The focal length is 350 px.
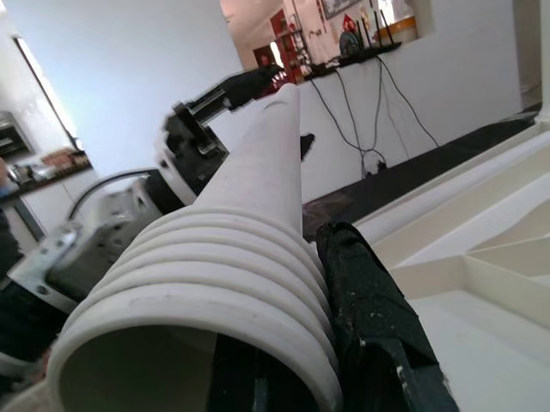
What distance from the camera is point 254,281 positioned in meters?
0.061

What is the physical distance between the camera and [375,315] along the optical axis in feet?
0.198

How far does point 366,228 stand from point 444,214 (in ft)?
0.268

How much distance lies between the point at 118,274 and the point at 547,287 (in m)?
0.247

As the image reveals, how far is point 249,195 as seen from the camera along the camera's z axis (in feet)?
0.317

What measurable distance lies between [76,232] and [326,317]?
0.757 feet

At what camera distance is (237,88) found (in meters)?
0.247

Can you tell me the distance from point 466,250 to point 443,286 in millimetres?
61

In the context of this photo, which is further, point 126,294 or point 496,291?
point 496,291

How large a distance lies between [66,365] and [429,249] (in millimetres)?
320

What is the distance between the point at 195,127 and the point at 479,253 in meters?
0.236

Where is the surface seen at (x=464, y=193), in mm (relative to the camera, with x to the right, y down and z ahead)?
(193, -9, 354)

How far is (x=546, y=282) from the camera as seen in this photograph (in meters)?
0.234

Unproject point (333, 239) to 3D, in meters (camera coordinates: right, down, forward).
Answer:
(0.014, 0.009, 0.085)

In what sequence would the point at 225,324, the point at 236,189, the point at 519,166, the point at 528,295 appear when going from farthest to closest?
the point at 519,166, the point at 528,295, the point at 236,189, the point at 225,324

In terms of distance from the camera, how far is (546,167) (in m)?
0.385

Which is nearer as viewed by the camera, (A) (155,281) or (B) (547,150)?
(A) (155,281)

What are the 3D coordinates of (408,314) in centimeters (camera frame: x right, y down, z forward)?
(2.4, 2.0, 6.2)

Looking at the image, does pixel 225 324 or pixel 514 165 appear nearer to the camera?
pixel 225 324

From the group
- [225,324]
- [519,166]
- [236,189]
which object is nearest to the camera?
[225,324]

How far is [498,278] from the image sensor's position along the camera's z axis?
238mm

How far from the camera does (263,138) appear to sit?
0.169 metres

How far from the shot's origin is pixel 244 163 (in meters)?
0.127
